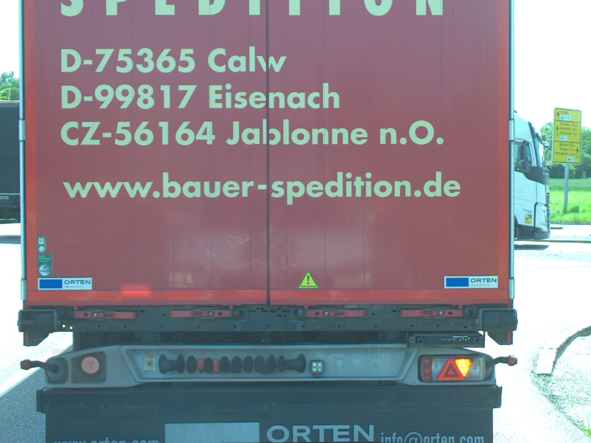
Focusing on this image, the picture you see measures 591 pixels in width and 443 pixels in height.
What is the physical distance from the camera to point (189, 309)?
21.5 ft

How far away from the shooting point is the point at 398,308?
6.49 metres

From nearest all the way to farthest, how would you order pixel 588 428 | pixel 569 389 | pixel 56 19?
pixel 56 19, pixel 588 428, pixel 569 389

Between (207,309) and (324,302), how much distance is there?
23.6 inches

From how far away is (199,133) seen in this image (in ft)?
21.2

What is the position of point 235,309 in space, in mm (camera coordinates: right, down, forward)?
(-310, 449, 6516)

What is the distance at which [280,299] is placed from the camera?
646cm

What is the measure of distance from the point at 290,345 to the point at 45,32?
3.58 metres

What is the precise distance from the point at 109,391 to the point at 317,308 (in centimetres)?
121

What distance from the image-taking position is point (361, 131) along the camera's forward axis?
651 centimetres

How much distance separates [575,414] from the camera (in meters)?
9.22

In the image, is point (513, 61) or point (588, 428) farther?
point (588, 428)

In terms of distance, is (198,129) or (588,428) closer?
(198,129)

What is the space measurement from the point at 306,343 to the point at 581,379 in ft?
10.5

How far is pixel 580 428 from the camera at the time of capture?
8.39 meters

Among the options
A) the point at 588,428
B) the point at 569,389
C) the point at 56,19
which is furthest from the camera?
the point at 569,389

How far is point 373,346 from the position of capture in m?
8.67

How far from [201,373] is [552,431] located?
2.65 meters

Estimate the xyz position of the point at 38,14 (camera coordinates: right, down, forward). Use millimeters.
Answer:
(-1296, -1040, 6409)

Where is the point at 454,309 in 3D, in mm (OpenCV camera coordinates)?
(828, 454, 6566)

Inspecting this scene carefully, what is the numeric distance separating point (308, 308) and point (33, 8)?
2061 millimetres

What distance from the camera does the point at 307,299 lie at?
21.2 ft
